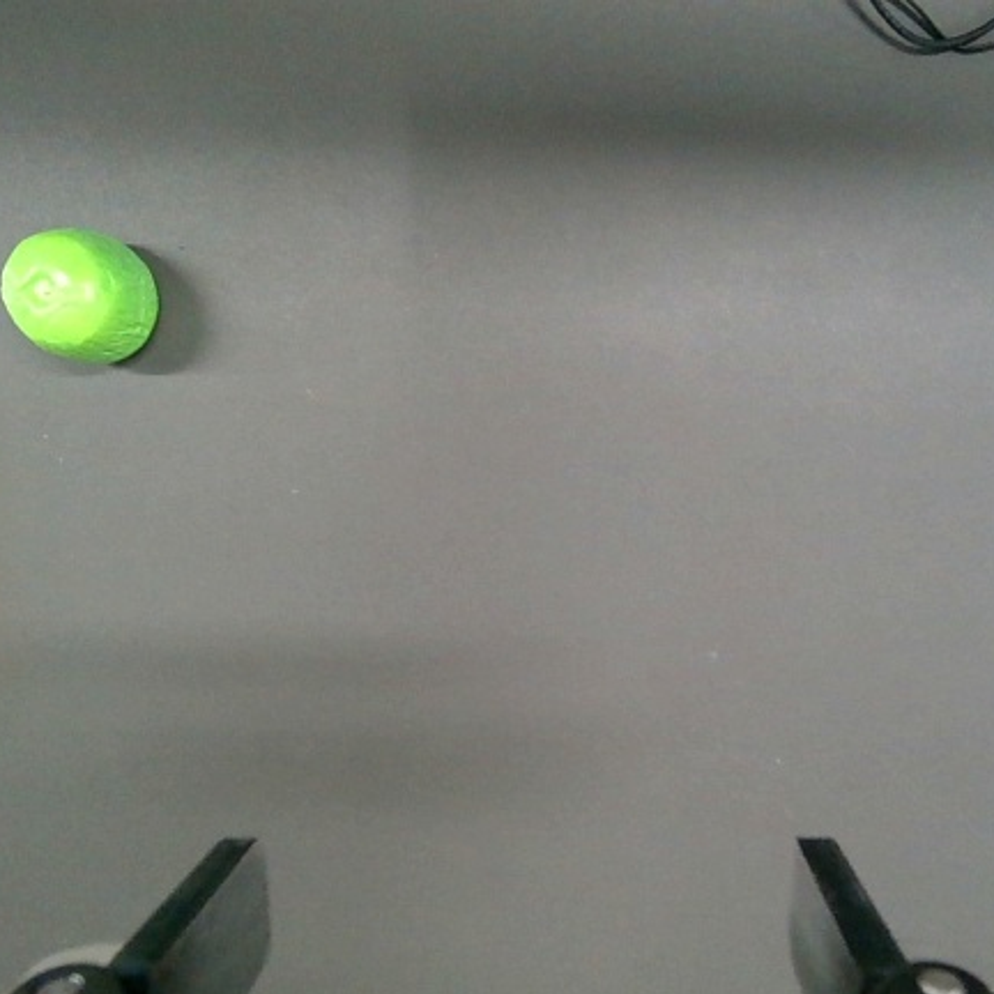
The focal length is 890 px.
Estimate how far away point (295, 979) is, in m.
0.631
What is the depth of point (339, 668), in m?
0.592
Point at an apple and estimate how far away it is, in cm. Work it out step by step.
Position in the image: (81, 295)
Endpoints: (64, 358), (96, 233)
Apparent span = √((96 - 64)² + (358 - 233)²) = 129 px
Actual span ≈ 7.4 cm
Distance = focal length × actual span / apparent span = 890 × 7.4 / 129 = 51.1 cm
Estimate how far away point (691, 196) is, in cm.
54.0
